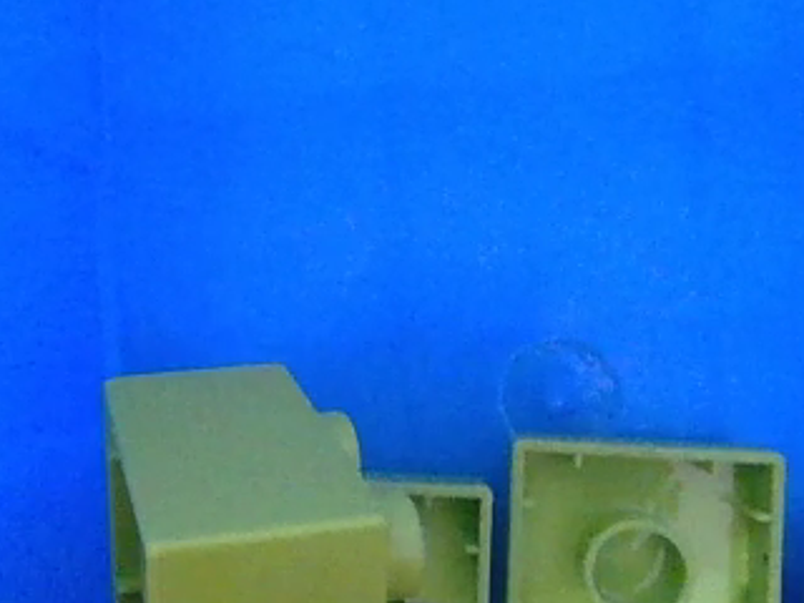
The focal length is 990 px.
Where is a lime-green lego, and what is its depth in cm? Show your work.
Location: (641, 584)
Edge pixels: (507, 590), (778, 600)
Apparent size = sqrt((778 - 507)**2 + (600 - 590)**2) = 271 px
True size ~ 3.2 cm
Distance = focal length * true size / apparent size = 990 * 3.2 / 271 = 11.7 cm
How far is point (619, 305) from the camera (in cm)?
13.3
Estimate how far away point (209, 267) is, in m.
0.143
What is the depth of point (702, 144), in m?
0.132
